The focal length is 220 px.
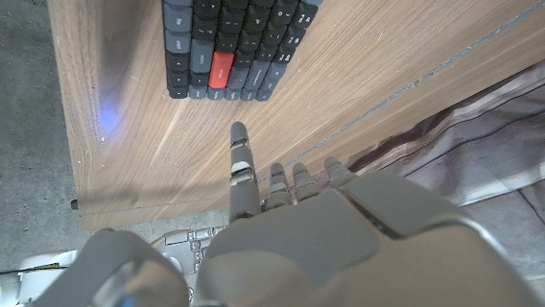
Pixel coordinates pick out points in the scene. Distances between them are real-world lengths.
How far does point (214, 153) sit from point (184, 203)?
16.18 inches

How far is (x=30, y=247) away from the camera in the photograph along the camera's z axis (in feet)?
2.156

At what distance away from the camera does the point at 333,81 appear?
0.309m

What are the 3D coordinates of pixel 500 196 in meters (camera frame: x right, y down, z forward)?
(0.491, 0.086, 0.492)

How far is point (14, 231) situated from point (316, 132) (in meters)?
0.990

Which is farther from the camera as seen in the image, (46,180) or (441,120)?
(46,180)

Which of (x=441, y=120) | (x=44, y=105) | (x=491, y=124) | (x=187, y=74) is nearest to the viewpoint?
(x=187, y=74)

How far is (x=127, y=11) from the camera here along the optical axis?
15.0cm

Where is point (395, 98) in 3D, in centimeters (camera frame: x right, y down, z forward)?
(23.2, -9.6, 42.3)

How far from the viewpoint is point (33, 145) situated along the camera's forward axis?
2.489 ft

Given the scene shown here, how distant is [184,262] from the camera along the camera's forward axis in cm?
43.8

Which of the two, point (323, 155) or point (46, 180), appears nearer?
point (323, 155)

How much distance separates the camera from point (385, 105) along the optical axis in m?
0.440

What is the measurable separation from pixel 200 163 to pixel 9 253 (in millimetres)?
751

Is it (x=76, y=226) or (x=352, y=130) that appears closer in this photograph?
(x=352, y=130)

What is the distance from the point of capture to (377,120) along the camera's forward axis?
508 mm

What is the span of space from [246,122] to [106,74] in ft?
0.622

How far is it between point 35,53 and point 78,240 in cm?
77.0

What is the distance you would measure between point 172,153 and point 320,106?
266 millimetres

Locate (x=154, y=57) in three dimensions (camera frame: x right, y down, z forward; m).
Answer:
(-0.107, -0.080, 0.190)

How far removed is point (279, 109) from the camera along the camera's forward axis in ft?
1.114

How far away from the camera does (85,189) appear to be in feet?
1.330

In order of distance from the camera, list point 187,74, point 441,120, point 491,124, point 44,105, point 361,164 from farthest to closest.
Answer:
1. point 44,105
2. point 361,164
3. point 441,120
4. point 491,124
5. point 187,74
